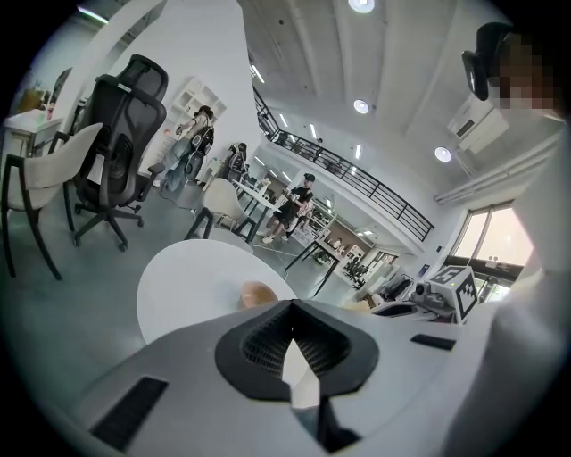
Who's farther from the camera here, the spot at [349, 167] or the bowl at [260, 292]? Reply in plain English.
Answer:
The spot at [349, 167], I'd say.
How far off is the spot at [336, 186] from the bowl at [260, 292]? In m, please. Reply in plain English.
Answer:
Somewhere around 4.83 m.
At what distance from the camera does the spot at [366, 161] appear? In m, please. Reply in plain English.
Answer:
The camera is 4.41 m from the spot at [366, 161].
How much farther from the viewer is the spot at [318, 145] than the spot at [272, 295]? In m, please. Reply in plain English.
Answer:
It's 4.49 m deeper.
